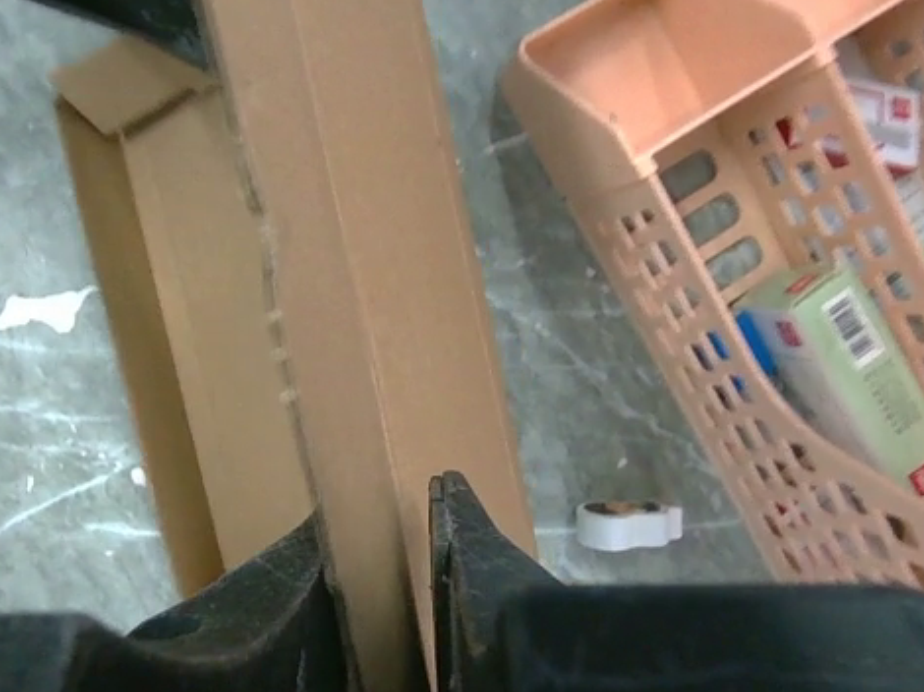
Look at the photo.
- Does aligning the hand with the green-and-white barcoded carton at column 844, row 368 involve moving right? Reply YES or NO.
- YES
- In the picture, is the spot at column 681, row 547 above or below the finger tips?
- below
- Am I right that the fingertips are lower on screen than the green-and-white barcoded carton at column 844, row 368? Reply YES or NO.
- YES
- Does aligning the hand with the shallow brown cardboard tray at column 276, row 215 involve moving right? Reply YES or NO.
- NO
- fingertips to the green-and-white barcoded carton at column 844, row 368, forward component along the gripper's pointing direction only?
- about 130 mm
